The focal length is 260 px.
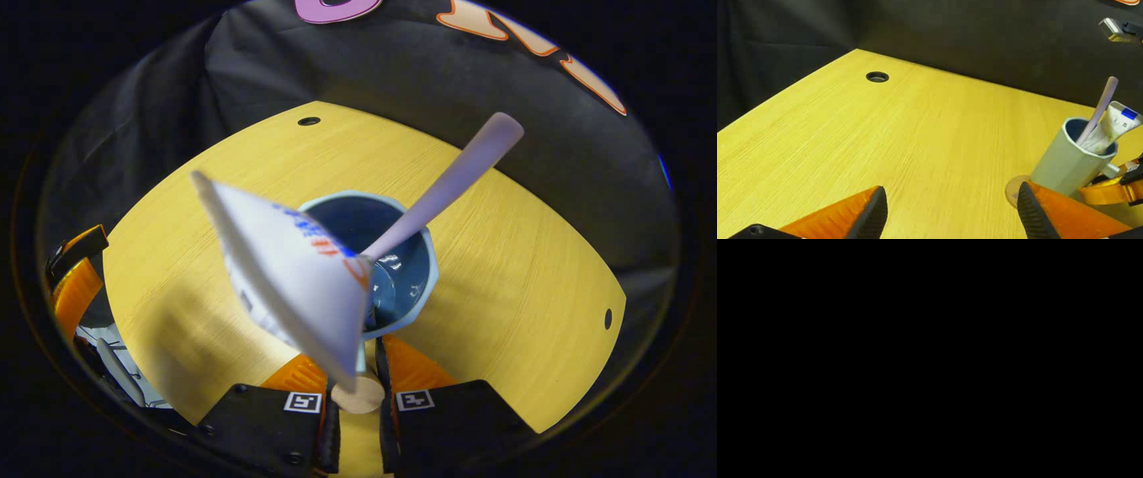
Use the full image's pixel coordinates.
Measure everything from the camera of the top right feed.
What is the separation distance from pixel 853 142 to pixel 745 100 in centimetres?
61.5

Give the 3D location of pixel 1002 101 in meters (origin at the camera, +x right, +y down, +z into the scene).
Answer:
(0.178, -0.048, 0.609)

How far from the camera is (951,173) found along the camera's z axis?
1.253 ft

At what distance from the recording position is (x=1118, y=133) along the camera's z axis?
0.232 meters

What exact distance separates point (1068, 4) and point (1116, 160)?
1.430 ft

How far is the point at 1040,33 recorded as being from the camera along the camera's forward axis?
551mm

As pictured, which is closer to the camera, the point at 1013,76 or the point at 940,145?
the point at 940,145

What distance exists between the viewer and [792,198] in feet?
0.946

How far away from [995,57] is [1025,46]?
0.284 feet

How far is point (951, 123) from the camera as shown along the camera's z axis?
1.642 feet

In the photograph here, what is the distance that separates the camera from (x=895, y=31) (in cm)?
63.6

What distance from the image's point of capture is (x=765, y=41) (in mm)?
611

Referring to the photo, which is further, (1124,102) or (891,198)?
(1124,102)

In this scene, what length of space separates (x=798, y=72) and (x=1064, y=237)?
80.4cm

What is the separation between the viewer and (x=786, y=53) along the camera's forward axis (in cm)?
65.3

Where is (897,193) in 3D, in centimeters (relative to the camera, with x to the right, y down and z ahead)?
(-4.6, 11.6, 33.4)

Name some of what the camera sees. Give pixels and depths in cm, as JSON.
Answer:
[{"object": "round coaster", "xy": [1012, 189], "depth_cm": 36.4}, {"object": "cup", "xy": [1064, 163], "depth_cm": 27.7}, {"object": "toothpaste", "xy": [1118, 121], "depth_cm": 23.0}]

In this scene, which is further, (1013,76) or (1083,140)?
(1013,76)
